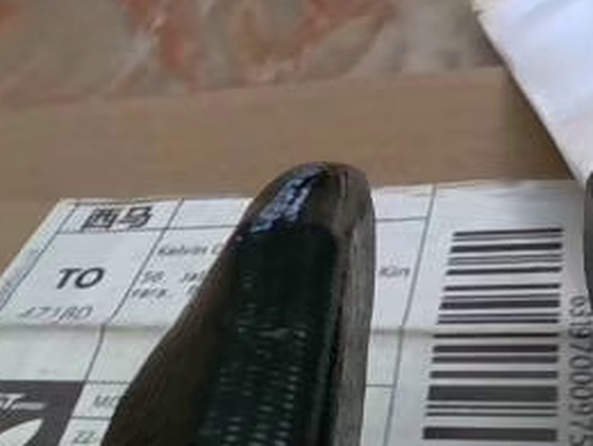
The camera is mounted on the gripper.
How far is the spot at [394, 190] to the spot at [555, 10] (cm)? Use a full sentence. The spot at [394, 190] and the spot at [555, 10] are 4.9 centimetres apart.
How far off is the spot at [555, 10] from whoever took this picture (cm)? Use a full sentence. The distance from the camera to the spot at [555, 10] is 16.7 centimetres.
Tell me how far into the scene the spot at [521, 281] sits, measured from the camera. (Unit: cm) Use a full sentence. The distance from the camera to the spot at [521, 281] comes out to 13.0 centimetres.
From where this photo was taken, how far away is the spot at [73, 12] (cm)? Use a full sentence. From the lens, the spot at [73, 12] is about 24.2 centimetres away.
